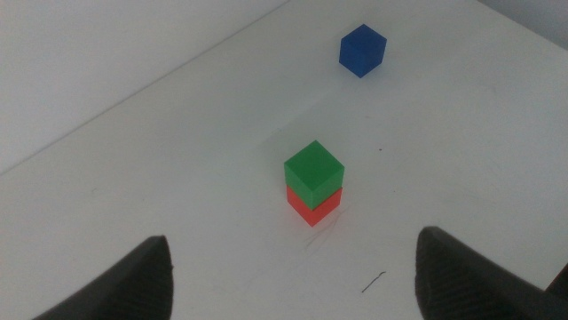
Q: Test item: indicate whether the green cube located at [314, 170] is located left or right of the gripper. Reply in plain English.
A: The side of the gripper that the green cube located at [314, 170] is on is the right.
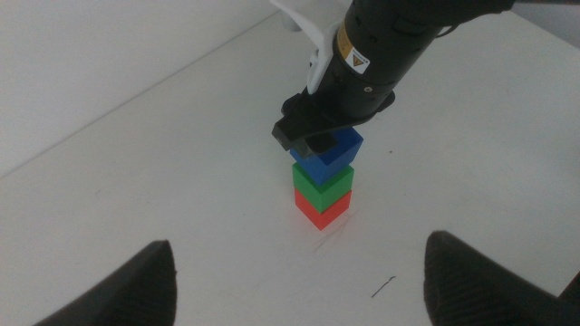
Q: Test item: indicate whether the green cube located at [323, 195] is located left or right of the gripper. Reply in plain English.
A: The side of the gripper that the green cube located at [323, 195] is on is the right.
